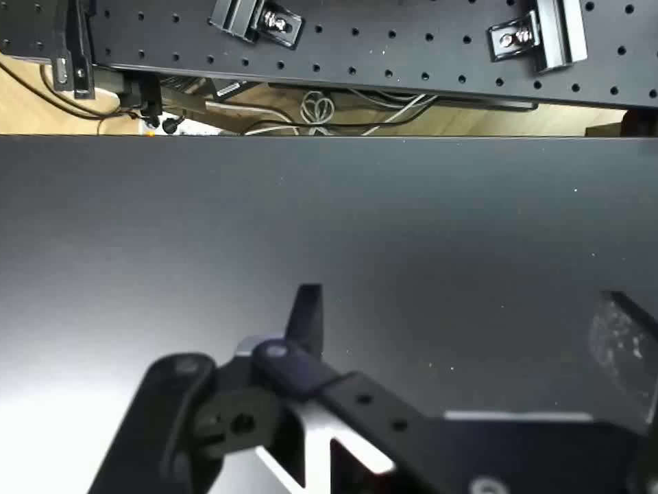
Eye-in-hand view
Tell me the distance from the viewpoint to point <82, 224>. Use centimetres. 49.7 cm.
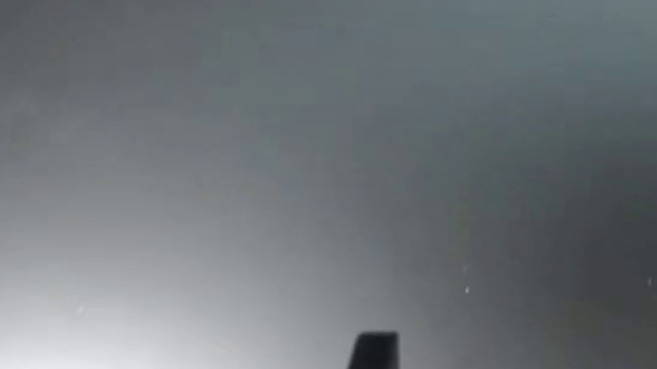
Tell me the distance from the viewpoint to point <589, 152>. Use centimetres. 45.3 cm.
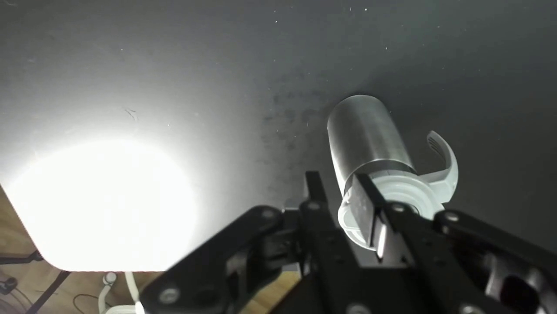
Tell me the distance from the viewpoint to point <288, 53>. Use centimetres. 46.6 cm.
